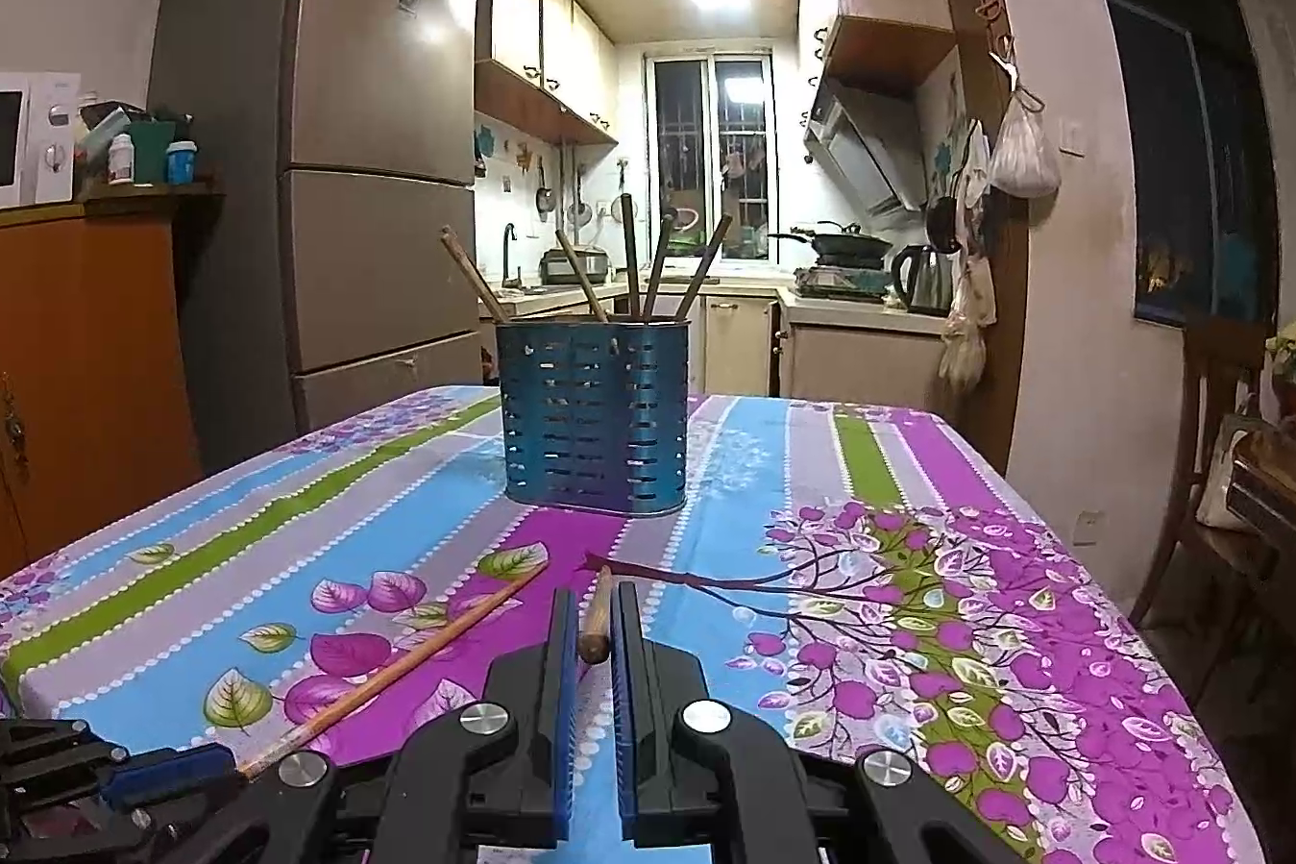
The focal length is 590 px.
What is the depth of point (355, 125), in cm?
89.4
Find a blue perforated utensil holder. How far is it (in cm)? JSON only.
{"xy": [592, 417], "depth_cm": 42.5}
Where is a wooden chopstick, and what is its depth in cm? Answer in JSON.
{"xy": [423, 651], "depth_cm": 27.5}
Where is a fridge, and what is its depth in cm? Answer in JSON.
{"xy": [359, 155], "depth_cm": 92.2}
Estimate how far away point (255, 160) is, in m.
0.819
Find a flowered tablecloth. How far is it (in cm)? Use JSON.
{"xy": [786, 465], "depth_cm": 52.1}
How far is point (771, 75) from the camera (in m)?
2.943
